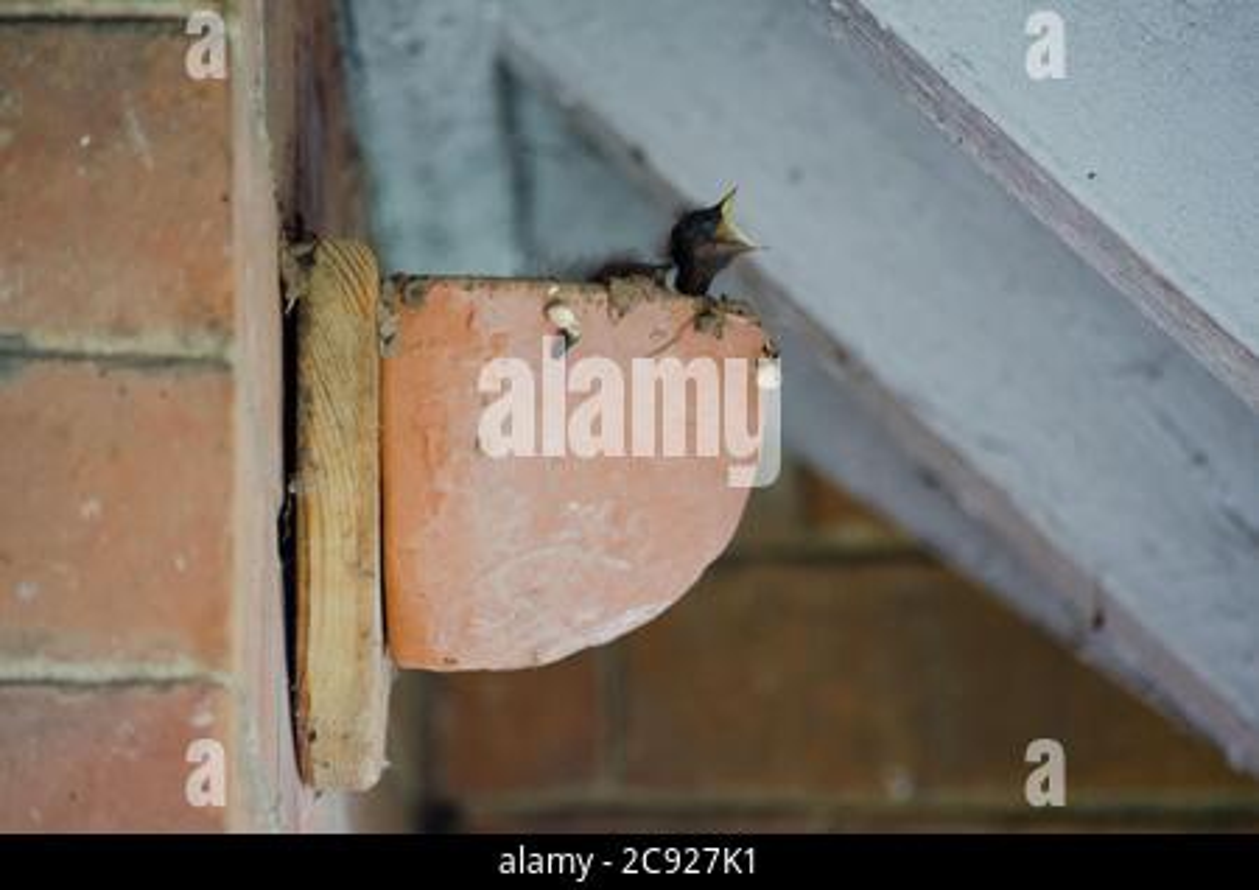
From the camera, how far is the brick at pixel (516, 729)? 97.9 cm.
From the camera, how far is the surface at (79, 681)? 46.4 cm.
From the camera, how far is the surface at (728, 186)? 64.1 cm.
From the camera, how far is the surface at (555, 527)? 52.7 cm.
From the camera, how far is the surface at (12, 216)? 46.8 cm.
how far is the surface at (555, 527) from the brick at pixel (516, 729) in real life 46.0 cm.
